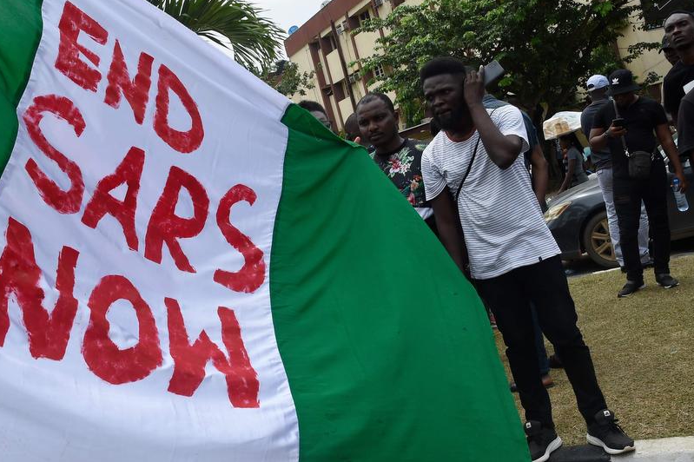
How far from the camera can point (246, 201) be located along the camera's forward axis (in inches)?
122

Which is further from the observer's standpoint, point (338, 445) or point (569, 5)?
point (569, 5)

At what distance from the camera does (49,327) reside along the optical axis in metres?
2.50

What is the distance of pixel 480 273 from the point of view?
3.95 metres

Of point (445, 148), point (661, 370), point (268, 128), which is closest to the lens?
point (268, 128)

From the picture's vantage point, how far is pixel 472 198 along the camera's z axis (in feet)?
12.9

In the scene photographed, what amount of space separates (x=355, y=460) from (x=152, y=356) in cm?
70

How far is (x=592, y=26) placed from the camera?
22.1m

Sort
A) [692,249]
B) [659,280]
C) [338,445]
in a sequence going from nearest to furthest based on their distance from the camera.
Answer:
[338,445] → [659,280] → [692,249]

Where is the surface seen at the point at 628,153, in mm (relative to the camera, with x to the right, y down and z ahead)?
(2088, -577, 6662)

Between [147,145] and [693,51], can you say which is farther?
[693,51]

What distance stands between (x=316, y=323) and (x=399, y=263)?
37cm

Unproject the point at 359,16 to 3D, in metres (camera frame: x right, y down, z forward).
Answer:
(0.55, -9.88, 40.64)

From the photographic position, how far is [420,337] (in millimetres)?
2989

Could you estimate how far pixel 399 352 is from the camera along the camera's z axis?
294 cm

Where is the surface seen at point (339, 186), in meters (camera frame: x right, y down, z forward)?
(-0.03, -0.17, 3.29)

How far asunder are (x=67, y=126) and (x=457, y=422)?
5.15 ft

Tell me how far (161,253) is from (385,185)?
2.89 ft

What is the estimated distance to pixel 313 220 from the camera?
3.22m

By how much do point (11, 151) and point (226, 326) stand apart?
2.84 ft

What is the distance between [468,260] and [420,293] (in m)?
1.05

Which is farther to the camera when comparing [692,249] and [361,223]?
[692,249]

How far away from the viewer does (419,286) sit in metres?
3.09
